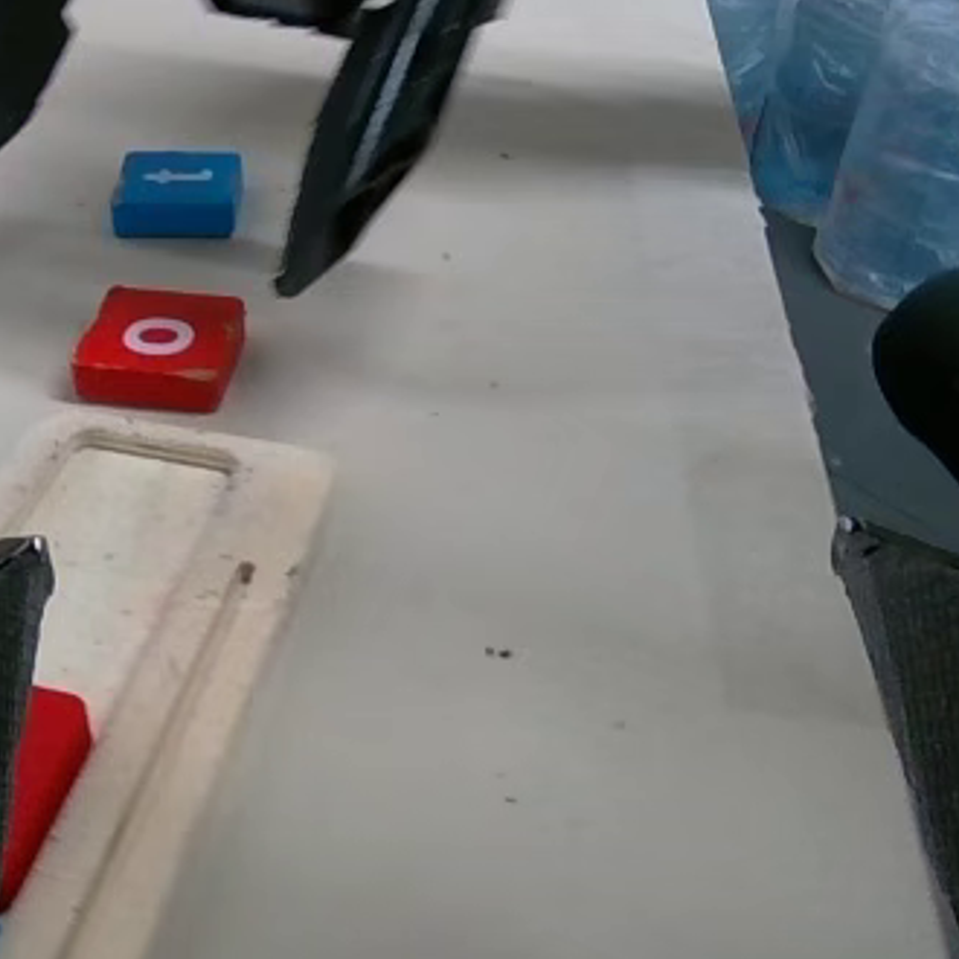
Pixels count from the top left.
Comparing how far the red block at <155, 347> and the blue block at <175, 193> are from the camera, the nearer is the red block.
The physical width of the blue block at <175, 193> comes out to 30 mm.
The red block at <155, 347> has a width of 32 mm.
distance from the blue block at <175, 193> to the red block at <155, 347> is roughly 65 mm
